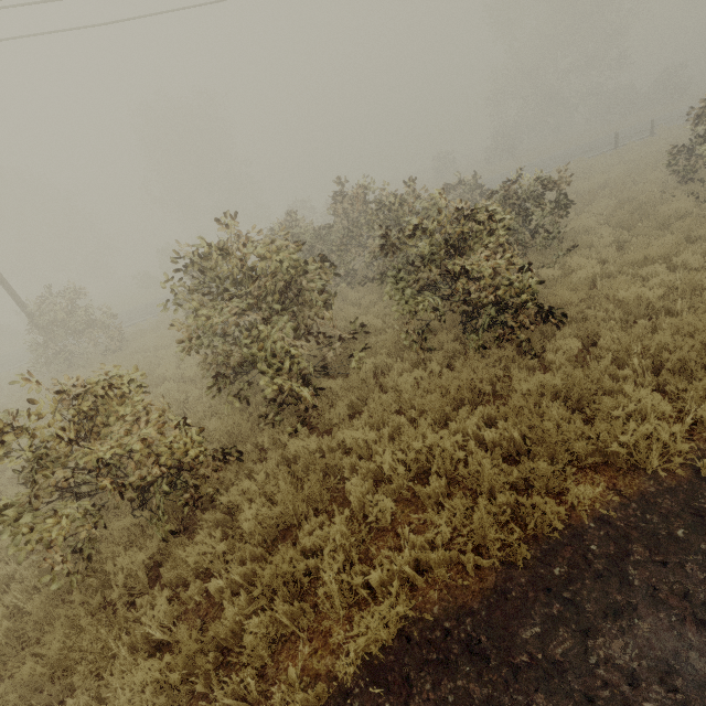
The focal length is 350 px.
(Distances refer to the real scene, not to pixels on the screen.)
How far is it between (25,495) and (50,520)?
57 cm

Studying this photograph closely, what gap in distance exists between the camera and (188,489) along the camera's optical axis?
16.6 ft

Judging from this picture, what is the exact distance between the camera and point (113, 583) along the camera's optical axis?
4449 millimetres

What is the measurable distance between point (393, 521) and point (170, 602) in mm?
3016

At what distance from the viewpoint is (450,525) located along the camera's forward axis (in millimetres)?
4160

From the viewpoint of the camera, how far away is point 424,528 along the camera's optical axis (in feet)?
14.1

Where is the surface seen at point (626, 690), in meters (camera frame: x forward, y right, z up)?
(2.69, 2.08, -2.57)

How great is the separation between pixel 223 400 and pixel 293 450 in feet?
11.4

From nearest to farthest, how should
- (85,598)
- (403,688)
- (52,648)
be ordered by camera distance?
1. (403,688)
2. (52,648)
3. (85,598)

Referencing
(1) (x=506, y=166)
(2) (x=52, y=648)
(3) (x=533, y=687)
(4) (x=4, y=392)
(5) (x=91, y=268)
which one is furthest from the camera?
(5) (x=91, y=268)

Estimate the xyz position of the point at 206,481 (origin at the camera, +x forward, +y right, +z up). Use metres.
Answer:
(5.67, -2.35, -2.06)

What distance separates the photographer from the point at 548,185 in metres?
8.87

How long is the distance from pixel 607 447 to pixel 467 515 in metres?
1.91

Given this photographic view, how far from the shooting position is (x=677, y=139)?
59.5ft

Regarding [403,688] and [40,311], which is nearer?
[403,688]

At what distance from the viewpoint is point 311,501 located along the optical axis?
492 centimetres

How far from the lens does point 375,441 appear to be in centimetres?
576

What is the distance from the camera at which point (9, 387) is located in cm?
1536

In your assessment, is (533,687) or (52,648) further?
(52,648)

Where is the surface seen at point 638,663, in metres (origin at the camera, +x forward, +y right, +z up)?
(2.79, 2.25, -2.46)

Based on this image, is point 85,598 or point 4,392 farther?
point 4,392
